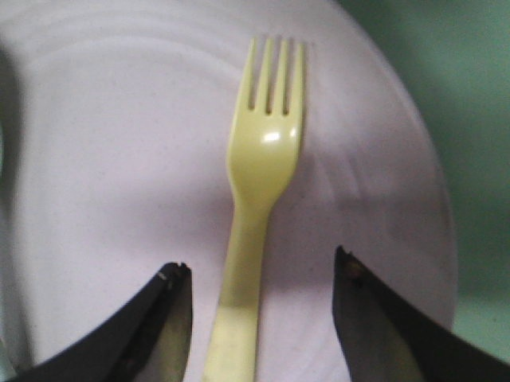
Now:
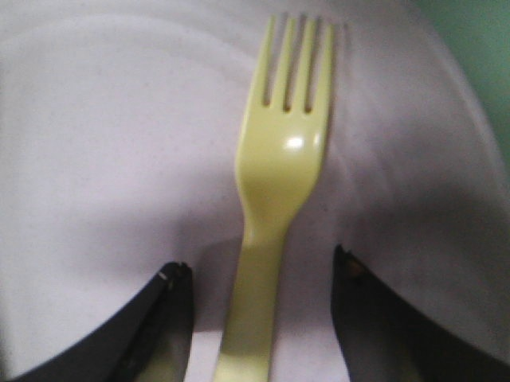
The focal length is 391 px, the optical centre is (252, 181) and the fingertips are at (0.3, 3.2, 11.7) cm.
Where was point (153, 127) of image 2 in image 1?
[159, 129]
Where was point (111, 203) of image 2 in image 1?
[125, 192]
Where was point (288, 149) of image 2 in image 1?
[270, 145]
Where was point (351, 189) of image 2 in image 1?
[323, 178]
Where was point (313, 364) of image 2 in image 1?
[296, 332]
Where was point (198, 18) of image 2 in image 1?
[195, 39]
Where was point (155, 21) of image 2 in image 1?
[161, 41]
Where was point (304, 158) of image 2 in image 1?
[283, 153]
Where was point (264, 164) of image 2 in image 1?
[249, 157]
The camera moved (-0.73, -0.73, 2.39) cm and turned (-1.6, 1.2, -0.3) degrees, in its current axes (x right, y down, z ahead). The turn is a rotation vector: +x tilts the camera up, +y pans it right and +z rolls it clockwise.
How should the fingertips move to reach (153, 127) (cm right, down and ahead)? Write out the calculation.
In image 1: (159, 129)
Lens distortion: small
Without the rotation = (159, 129) rotated by (1.6, -1.2, 0.3) degrees = (150, 117)
Disparity in y = 117 - 127 = -10 px
Pixels from centre = 117 - 181 = -64 px
Depth = (focal length × move down - pixels from centre × move ahead) / disparity = (391 × (-0.73) - (-64) × 2.39) / (-10) = (-285.43 - (-152.96)) / (-10) = -132.47 / (-10) = 13.2 cm
Right of the camera = (x - centre x) × depth / focal length = (153 - 252) × 13.2 / 391 = -3.3 cm
Down from the camera = (y - centre y) × depth / focal length = (127 - 181) × 13.2 / 391 = -1.8 cm
Offset = (right, down, depth) - fingertips = (-3.3, -1.8, 13.2) - (0.3, 3.2, 11.7) = (-3.6, -5.0, 1.5) cm
Would the fingertips close on that exact spot? no
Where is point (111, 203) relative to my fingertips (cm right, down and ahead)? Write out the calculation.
In image 1: (125, 192)
Lens distortion: small
Without the rotation = (125, 192) rotated by (1.6, -1.2, 0.3) degrees = (116, 180)
Disparity in y = 180 - 203 = -23 px
Pixels from centre = 180 - 181 = -1 px
Depth = (focal length × move down - pixels from centre × move ahead) / disparity = (391 × (-0.73) - (-1) × 2.39) / (-23) = (-285.43 - (-2.39)) / (-23) = -283.04 / (-23) = 12.3 cm
Right of the camera = (x - centre x) × depth / focal length = (111 - 252) × 12.3 / 391 = -4.4 cm
Down from the camera = (y - centre y) × depth / focal length = (203 - 181) × 12.3 / 391 = 0.7 cm
Offset = (right, down, depth) - fingertips = (-4.4, 0.7, 12.3) - (0.3, 3.2, 11.7) = (-4.7, -2.5, 0.6) cm
Would the fingertips close on that exact spot? no
